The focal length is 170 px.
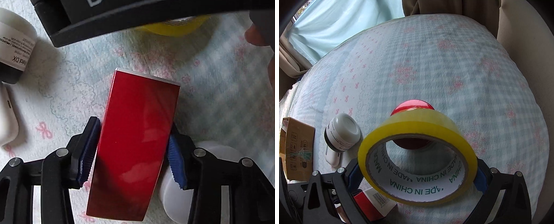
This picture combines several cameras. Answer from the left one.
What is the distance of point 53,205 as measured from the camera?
0.050 meters

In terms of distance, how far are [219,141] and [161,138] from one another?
0.232 ft

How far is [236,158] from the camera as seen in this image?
0.309ft

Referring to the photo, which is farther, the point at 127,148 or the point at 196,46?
the point at 196,46

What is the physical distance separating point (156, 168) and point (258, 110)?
122 mm

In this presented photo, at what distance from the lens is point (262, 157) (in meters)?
0.139

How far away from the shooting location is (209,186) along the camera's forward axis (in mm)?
62

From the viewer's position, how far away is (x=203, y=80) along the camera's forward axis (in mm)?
129

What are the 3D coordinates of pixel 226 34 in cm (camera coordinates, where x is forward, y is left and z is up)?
(12.8, -8.5, 6.8)

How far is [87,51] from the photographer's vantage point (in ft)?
0.389

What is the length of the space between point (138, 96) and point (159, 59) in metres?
0.049

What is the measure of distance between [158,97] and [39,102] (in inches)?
3.71

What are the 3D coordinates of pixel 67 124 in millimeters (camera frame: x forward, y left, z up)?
(122, 54, -12)

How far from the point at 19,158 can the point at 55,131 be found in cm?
5.1

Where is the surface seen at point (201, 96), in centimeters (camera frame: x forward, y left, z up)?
(13.0, -5.2, 1.2)

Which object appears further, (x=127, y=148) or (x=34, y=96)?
(x=34, y=96)

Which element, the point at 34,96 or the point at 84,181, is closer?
the point at 84,181

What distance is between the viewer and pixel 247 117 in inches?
5.35

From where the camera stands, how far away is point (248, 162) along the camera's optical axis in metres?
0.071

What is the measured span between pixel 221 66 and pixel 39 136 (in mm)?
166

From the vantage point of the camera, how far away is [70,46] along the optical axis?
0.382 ft
